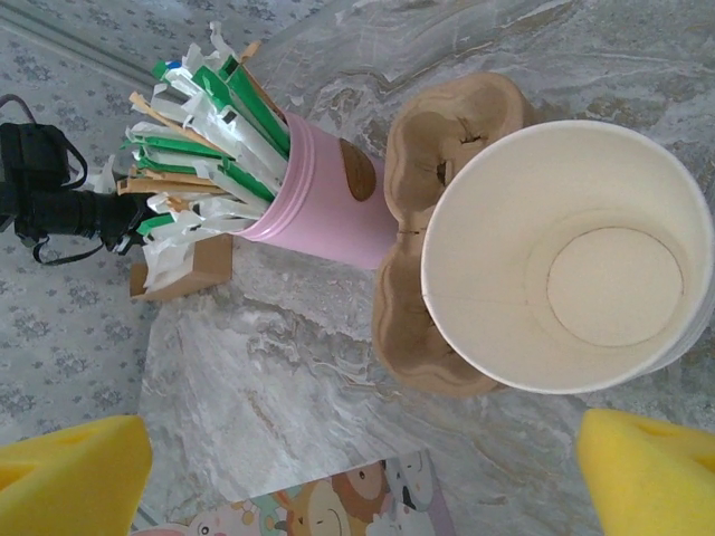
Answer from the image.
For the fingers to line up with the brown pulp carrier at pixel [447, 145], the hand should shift 7 centimetres to the right.
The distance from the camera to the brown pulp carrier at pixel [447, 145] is 35 centimetres.
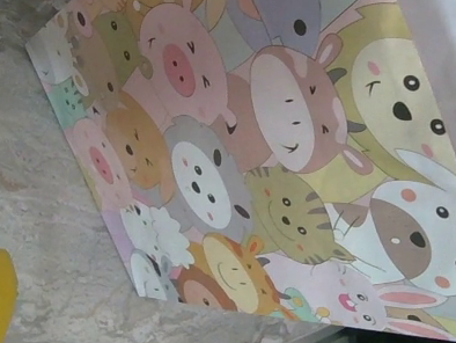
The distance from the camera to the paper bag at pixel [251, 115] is 20 centimetres.
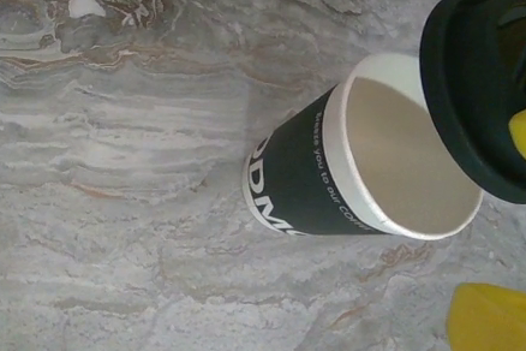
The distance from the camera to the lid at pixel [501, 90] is 16 centimetres.
